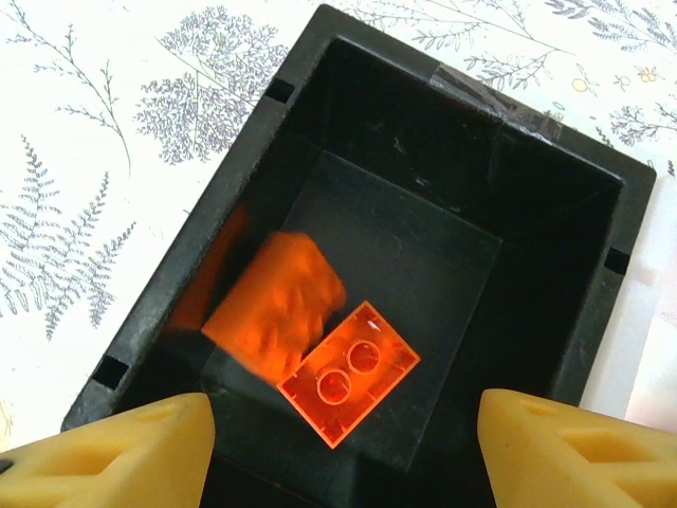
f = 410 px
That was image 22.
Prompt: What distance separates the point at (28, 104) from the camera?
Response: About 194 millimetres.

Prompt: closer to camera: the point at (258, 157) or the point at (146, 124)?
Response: The point at (258, 157).

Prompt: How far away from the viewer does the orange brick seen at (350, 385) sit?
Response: About 157 millimetres.

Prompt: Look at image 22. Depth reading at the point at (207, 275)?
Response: About 124 millimetres.

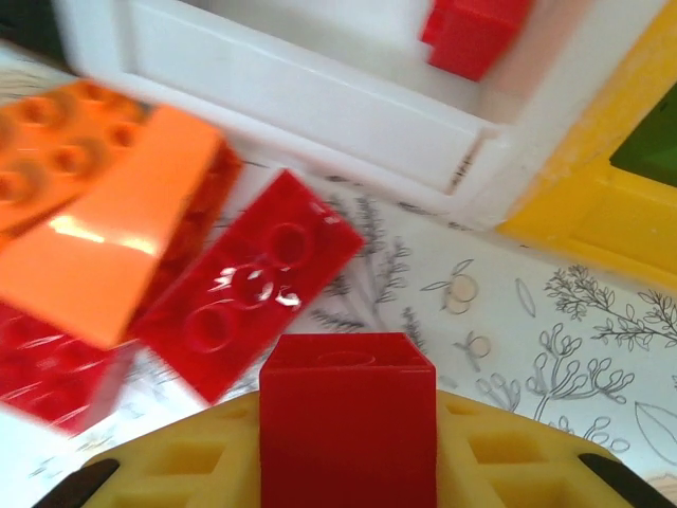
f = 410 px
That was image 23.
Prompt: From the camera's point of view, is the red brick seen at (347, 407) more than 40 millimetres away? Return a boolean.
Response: True

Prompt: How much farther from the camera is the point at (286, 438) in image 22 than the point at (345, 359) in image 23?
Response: 99 millimetres.

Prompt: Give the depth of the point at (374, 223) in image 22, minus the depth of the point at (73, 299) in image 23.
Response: 91 millimetres.

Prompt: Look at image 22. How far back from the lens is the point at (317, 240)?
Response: About 191 millimetres.

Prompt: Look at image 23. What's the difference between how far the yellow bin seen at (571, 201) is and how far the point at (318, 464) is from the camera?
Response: About 30 millimetres.

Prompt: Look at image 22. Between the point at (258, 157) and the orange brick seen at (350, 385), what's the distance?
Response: About 91 millimetres.

